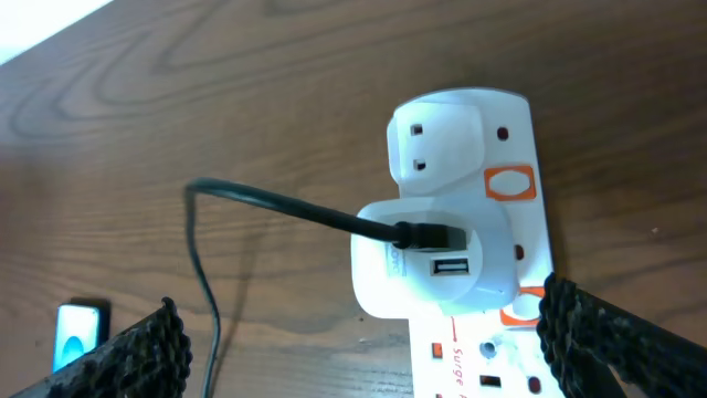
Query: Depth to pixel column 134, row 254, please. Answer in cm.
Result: 32
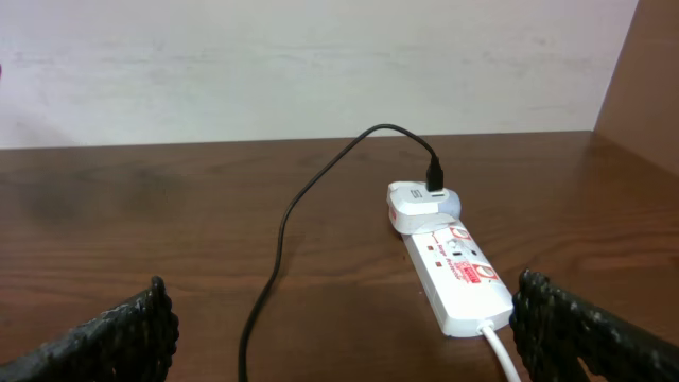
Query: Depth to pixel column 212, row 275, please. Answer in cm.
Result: 34
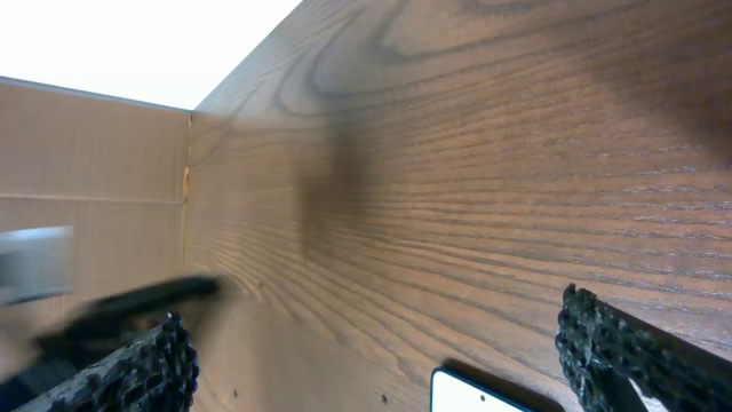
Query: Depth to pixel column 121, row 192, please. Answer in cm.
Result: 80
